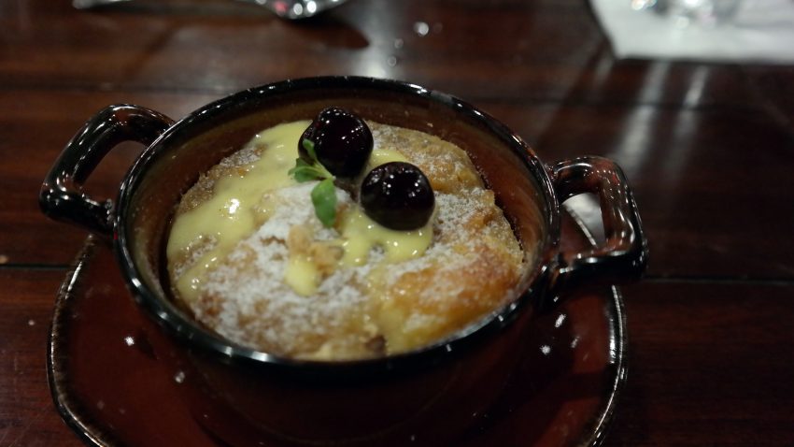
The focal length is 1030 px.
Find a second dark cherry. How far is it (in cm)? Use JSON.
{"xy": [338, 142], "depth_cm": 30.1}
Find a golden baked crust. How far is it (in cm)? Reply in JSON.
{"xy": [368, 288], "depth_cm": 28.2}
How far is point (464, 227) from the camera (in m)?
0.304
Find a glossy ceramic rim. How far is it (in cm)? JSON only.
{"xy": [364, 365], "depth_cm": 24.7}
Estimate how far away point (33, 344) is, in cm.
33.3
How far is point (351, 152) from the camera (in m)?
0.303
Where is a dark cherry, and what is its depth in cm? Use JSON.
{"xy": [398, 196], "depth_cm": 28.7}
